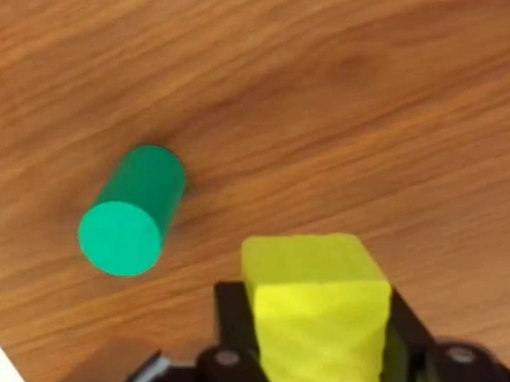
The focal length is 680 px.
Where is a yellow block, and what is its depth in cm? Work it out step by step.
Position in the image: (317, 338)
Edge pixels: (252, 319), (389, 316)
Span in the image = √((389 - 252)² + (319 - 316)²) = 137 px
Real span ≈ 3.0 cm
Depth = focal length · real span / span in the image = 680 · 3.0 / 137 = 14.9 cm
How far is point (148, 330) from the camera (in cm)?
32.7
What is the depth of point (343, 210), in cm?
28.2
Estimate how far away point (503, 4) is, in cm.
23.7
